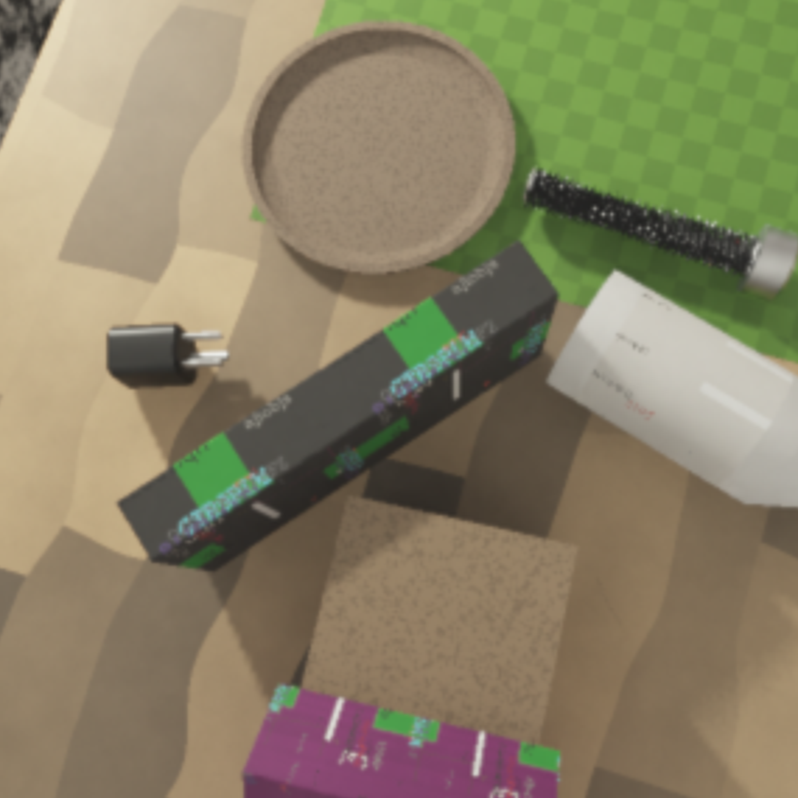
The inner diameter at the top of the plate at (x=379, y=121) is 5 inches.
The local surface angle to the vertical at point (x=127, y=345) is 88 degrees.
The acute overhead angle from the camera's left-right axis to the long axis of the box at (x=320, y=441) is 33 degrees.
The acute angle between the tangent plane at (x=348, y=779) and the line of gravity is 48 degrees.
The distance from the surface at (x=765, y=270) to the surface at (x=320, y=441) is 8 inches.
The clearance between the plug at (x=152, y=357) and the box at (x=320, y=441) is 2 inches.
